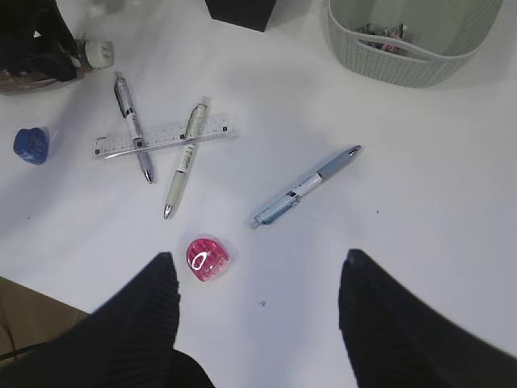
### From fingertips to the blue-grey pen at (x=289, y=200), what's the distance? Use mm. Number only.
301

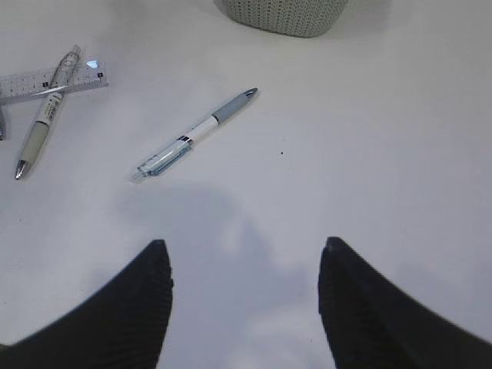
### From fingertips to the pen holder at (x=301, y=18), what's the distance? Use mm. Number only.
318

